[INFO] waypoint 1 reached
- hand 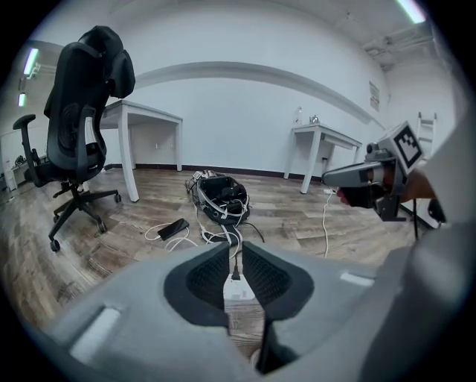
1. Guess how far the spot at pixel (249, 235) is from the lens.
59.0 centimetres
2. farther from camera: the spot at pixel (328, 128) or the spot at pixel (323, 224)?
the spot at pixel (328, 128)
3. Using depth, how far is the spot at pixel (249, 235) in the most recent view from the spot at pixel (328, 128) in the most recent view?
126.2 centimetres
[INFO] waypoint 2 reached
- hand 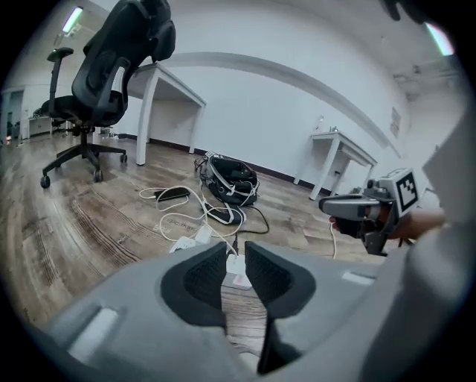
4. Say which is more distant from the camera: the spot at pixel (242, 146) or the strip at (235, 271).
the spot at pixel (242, 146)
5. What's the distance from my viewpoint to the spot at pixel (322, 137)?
110.5 centimetres
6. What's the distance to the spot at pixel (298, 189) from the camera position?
139.0 centimetres
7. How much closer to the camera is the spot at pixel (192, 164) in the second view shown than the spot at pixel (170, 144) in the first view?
41.1 centimetres
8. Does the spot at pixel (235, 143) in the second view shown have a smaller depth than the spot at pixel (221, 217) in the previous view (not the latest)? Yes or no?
no
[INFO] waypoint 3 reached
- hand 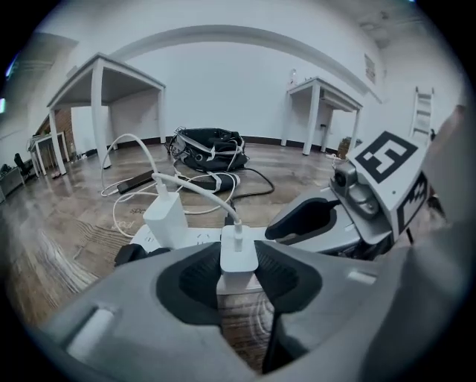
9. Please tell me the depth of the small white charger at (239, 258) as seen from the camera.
8.6 centimetres
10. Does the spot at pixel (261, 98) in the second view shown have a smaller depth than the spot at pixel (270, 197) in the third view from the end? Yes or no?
no
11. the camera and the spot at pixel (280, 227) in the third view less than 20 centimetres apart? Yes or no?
yes
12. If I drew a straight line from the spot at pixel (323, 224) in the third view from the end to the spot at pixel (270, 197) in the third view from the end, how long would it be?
50.1 centimetres
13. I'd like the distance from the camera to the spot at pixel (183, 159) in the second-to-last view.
116.1 centimetres
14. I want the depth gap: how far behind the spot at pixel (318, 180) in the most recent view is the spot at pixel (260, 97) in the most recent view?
71.7 centimetres
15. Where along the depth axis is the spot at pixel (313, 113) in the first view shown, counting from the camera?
131.7 centimetres
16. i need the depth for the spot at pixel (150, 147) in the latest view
107.6 centimetres
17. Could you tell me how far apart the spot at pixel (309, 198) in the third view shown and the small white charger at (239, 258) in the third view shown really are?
11.9 centimetres
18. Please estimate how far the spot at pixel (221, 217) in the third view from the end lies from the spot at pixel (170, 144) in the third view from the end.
148.8 centimetres
